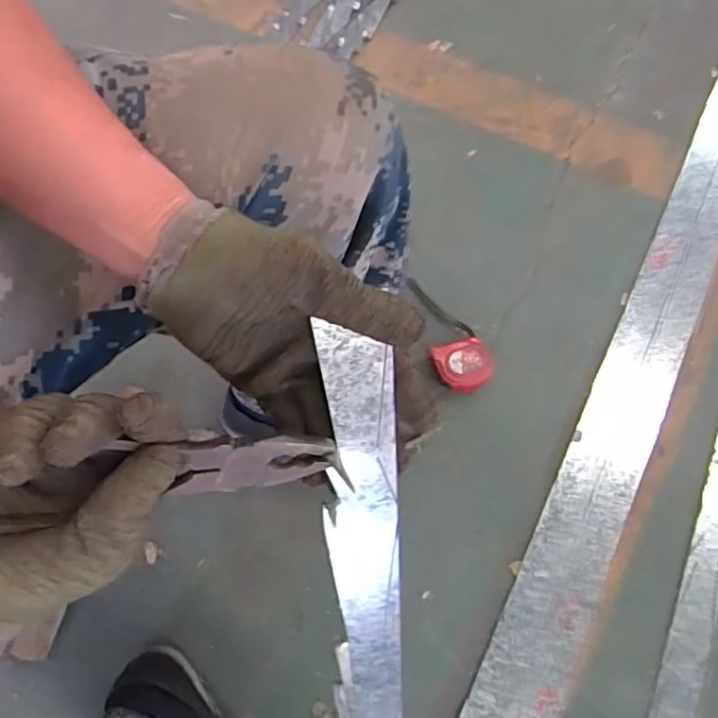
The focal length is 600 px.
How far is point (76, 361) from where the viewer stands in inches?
14.24

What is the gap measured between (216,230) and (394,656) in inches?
11.46

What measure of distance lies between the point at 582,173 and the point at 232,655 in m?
0.793

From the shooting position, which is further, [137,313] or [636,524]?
[636,524]

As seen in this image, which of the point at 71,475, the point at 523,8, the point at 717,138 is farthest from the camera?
the point at 523,8

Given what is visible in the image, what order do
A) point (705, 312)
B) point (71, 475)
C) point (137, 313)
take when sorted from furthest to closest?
point (705, 312) > point (137, 313) > point (71, 475)

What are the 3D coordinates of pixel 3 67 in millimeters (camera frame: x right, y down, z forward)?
(-163, -133, 273)

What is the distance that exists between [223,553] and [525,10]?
0.962 metres

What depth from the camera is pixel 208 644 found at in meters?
0.660

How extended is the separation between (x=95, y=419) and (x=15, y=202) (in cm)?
12.4

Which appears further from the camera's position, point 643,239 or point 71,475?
point 643,239

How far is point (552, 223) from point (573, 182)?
8.6 centimetres

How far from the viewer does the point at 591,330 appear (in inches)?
30.83

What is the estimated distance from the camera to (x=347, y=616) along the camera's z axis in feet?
1.212

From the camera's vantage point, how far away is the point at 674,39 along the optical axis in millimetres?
961

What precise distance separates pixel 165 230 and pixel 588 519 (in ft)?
1.939

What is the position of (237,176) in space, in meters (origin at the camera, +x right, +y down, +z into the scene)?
(-0.068, -0.102, 0.331)

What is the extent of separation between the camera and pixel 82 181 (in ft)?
0.965

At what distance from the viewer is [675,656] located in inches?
24.98

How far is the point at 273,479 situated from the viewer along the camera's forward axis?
1.036 feet

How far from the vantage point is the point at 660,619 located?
0.649 metres

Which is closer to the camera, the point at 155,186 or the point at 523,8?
the point at 155,186

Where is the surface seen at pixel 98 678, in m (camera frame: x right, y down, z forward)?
(-0.288, 0.354, 0.660)
